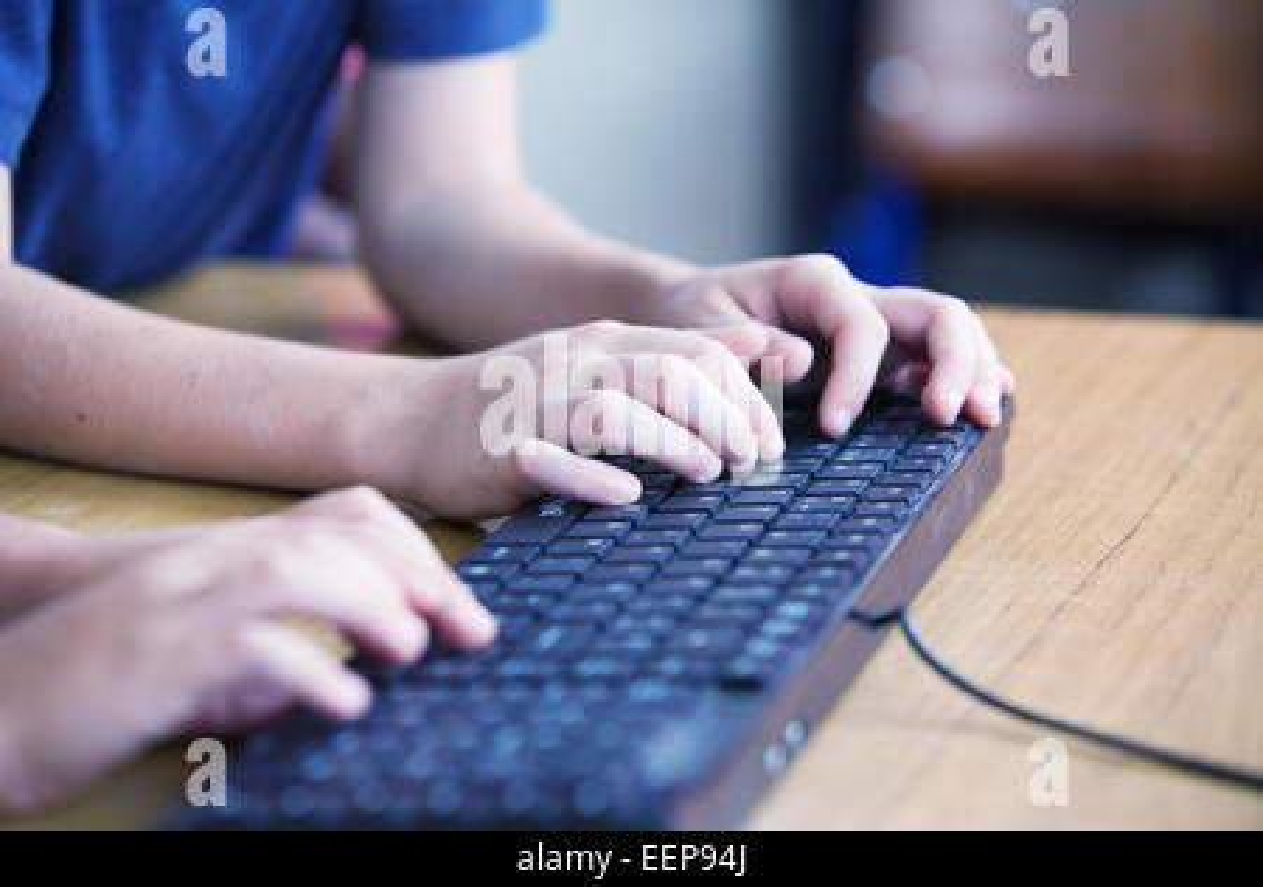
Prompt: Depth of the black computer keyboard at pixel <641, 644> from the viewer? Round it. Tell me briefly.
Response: Close to 85 cm.

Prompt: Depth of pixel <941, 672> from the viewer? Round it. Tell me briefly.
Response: Close to 90 cm.

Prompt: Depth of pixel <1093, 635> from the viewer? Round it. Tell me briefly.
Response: Close to 93 cm.

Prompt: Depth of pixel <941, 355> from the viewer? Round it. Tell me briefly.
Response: Close to 107 cm.

